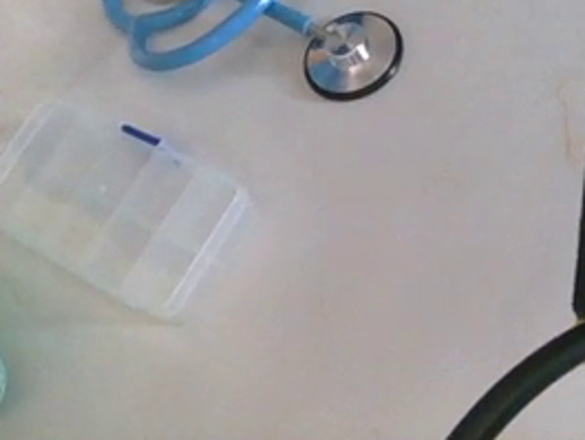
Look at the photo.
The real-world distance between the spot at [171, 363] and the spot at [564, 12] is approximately 0.218 metres.
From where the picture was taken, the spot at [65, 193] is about 0.398 metres away.
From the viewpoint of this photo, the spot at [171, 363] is 0.356 metres away.
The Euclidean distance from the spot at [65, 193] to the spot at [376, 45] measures 0.153 metres.
